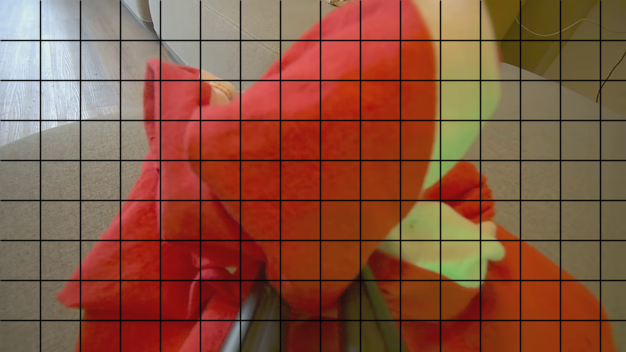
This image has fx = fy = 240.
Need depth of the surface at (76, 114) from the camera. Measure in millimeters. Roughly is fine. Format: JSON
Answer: {"answer_mm": 776}
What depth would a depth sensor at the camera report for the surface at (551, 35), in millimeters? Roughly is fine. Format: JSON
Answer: {"answer_mm": 802}
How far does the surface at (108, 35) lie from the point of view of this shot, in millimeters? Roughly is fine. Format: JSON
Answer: {"answer_mm": 1278}
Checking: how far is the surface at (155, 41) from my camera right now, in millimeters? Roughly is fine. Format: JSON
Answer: {"answer_mm": 1284}
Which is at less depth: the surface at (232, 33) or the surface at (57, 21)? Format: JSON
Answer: {"answer": "surface at (232, 33)"}
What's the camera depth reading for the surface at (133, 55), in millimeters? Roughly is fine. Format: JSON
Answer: {"answer_mm": 1136}
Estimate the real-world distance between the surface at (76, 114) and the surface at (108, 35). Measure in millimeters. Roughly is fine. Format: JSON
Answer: {"answer_mm": 828}
